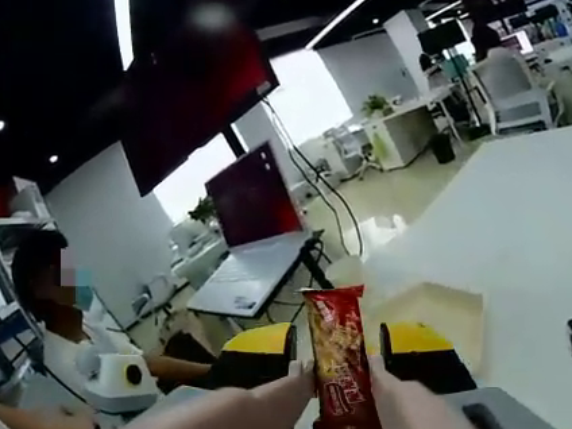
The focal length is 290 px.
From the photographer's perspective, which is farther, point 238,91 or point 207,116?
point 207,116

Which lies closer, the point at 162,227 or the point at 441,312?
the point at 441,312

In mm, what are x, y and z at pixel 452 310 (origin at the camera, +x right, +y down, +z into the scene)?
(235, 148, 348)

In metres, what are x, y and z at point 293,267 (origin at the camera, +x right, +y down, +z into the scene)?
(0.014, 0.114, 0.604)

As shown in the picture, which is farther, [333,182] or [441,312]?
[333,182]

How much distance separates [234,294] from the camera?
2.064ft

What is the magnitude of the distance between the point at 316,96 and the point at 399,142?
2262mm

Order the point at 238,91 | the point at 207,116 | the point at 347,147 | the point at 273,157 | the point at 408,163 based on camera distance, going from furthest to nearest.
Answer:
the point at 347,147, the point at 408,163, the point at 273,157, the point at 207,116, the point at 238,91

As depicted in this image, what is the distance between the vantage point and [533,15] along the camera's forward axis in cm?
310.9

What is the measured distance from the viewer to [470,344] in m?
0.28

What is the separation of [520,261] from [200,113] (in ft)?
2.18

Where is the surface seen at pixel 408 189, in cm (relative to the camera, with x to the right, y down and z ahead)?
(134.0, -26.7, 292.8)

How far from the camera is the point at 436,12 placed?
182.40 inches

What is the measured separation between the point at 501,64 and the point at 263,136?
13.205 feet

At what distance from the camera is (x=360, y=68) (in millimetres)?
5314

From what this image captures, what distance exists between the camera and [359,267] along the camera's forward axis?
19.56 inches

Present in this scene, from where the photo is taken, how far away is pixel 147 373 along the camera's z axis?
0.826ft

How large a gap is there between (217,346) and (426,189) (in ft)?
8.09

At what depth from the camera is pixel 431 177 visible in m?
2.85

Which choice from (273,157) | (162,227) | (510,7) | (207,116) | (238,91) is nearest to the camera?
(238,91)

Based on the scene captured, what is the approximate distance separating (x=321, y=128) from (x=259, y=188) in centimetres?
479.5

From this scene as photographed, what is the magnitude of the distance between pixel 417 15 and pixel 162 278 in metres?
6.76

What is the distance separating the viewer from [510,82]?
1.26m
